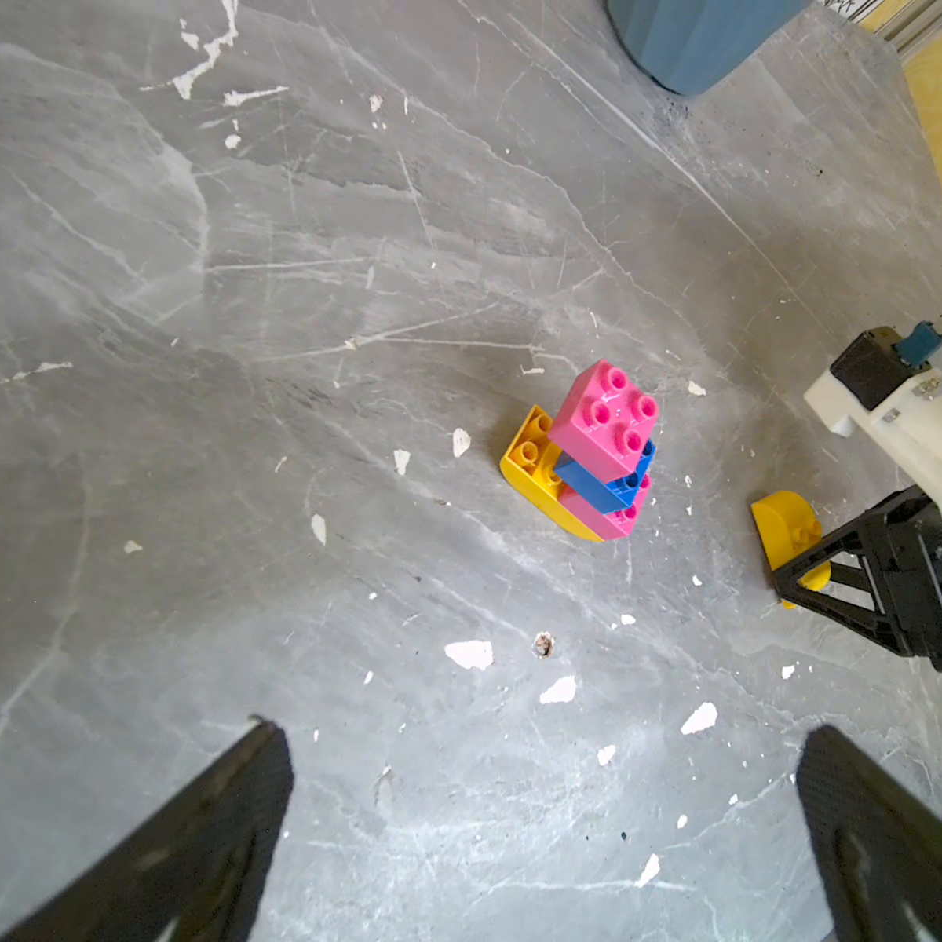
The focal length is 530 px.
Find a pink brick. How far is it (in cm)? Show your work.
Pixel: (607, 417)
Opposite edges: (580, 463), (632, 383)
Size in pixels = sqrt((632 - 580)^2 + (463 - 383)^2) = 95 px
Physical size ≈ 3.6 cm
Depth = focal length * physical size / size in pixels = 530 * 3.6 / 95 = 20.1 cm
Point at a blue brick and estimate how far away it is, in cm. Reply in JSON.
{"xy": [607, 495], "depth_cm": 22.2}
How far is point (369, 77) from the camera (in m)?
0.271
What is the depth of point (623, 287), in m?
0.328
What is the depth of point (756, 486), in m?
0.348
